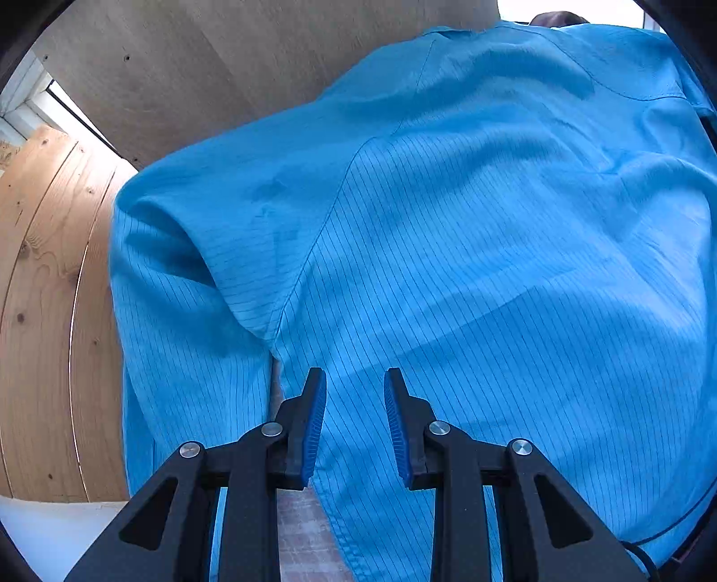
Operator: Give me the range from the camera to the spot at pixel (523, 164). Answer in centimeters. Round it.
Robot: 17 cm
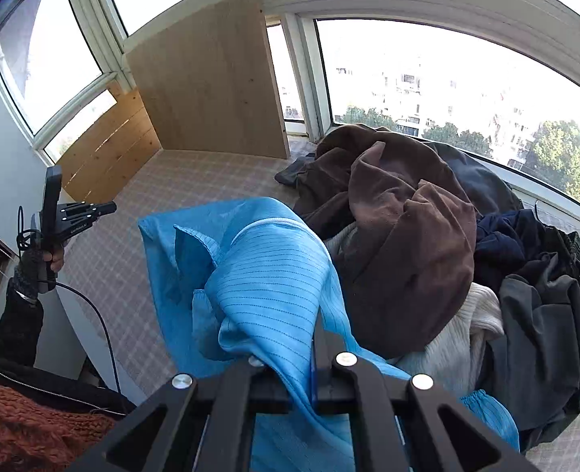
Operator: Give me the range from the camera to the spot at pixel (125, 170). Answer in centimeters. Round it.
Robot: 76 cm
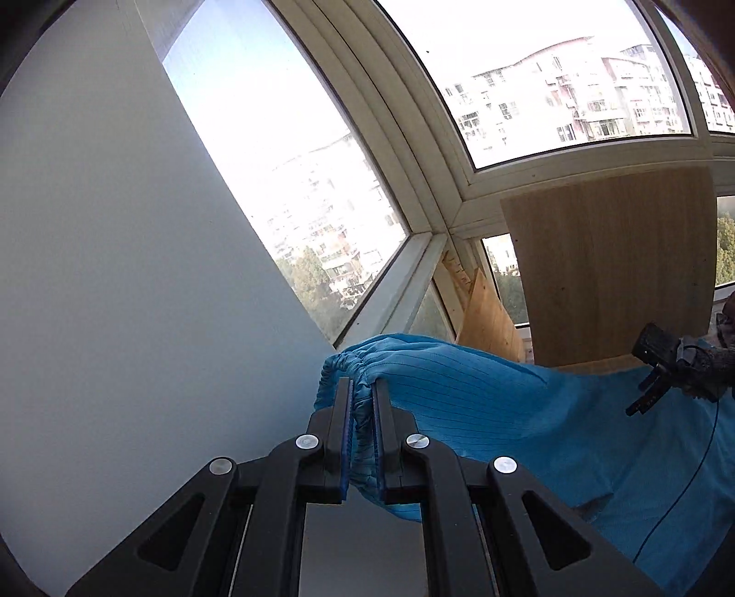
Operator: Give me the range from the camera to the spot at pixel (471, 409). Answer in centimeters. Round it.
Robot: 14 cm
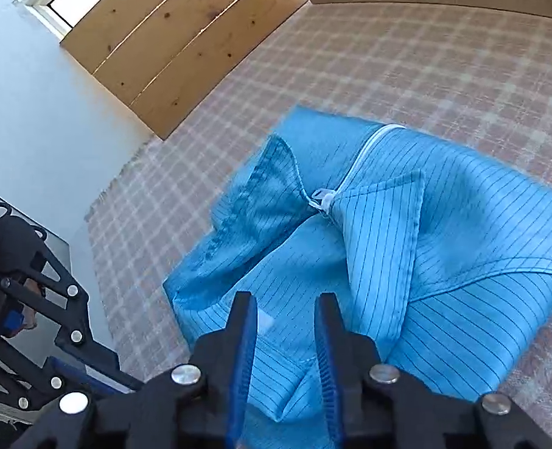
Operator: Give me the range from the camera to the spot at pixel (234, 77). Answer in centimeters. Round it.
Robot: 66 cm
